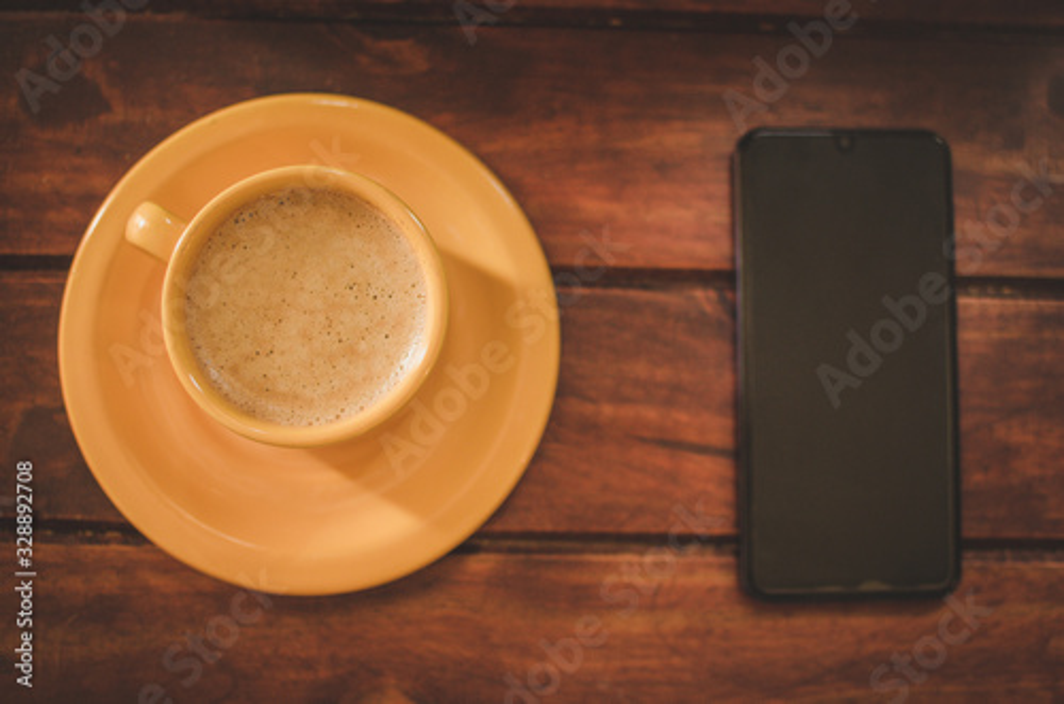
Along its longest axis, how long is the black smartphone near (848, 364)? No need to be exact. 160 mm.
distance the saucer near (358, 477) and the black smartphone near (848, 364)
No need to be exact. Looks like 169 mm.
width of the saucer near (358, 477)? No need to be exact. About 159 mm, judging by the image.
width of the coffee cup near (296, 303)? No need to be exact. About 87 mm, judging by the image.
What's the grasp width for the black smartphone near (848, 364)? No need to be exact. About 73 mm across.
